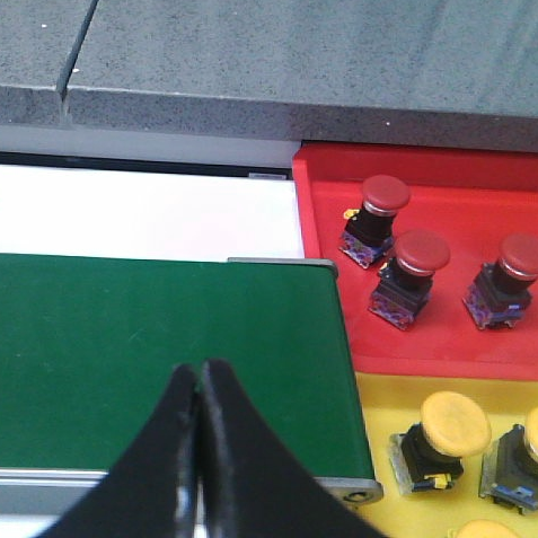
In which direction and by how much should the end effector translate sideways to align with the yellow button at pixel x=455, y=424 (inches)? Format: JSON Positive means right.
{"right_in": 5.4}

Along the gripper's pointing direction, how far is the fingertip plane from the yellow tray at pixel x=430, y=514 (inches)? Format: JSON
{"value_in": 6.7}

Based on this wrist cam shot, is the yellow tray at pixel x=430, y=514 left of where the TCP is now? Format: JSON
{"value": false}

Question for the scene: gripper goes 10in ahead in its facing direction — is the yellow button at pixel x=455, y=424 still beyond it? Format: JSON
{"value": false}

